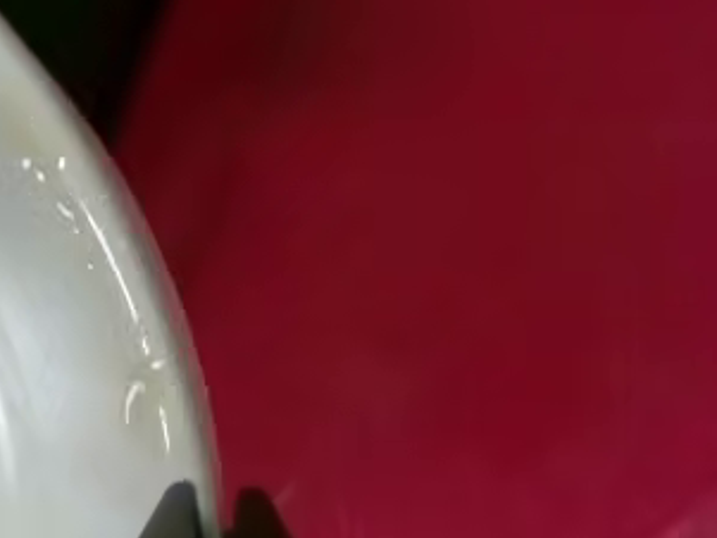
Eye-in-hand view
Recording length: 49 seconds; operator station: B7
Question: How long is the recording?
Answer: 49 seconds

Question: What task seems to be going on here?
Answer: The gripper seems to be reaching for or gripping the rim of a white dish.

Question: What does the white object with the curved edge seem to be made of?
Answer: Glossy ceramic or plastic

Question: How far off is the spot at x=603, y=172 from whoever took this picture? A rough figure will do.
Answer: approximately 14 cm

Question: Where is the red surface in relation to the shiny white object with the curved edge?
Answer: The red surface is next to the white object, to its right in the view.

Question: Say how far pixel x=327, y=29 is from the spot at x=603, y=172. A rough figure will do.
Answer: approximately 5 cm

